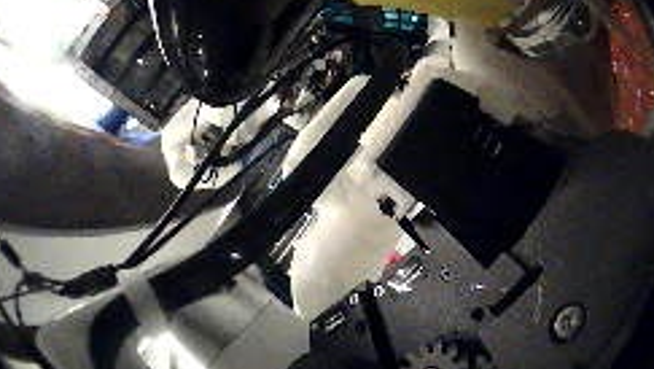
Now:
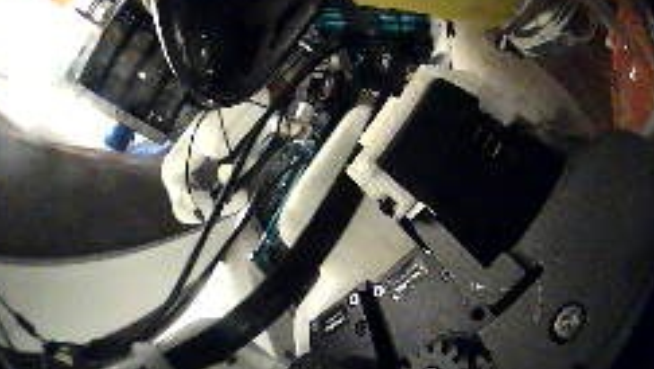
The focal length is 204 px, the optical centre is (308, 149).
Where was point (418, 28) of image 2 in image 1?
[417, 25]
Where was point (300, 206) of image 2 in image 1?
[307, 143]
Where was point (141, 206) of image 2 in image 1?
[128, 188]
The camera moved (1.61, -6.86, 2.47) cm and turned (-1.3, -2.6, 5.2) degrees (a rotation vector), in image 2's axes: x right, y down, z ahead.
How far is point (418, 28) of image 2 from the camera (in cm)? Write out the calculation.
Same point in image 1: (417, 25)
Lens distortion: too large to triangulate
Depth ≈ 34.0 cm
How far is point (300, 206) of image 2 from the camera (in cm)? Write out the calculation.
Same point in image 1: (307, 143)
Lens distortion: small
Corrected for the turn = (307, 143) rotated by (1.3, 2.6, -5.2) degrees = (316, 138)
Shift in y = 138 - 206 = -68 px
Pixels from centre = 138 - 149 = -11 px
Depth = (focal length × move down - pixels from centre × move ahead) / shift = (204 × (-6.86) - (-11) × 2.47) / (-68) = (-1399.44 - (-27.17)) / (-68) = -1372.27 / (-68) = 20.2 cm
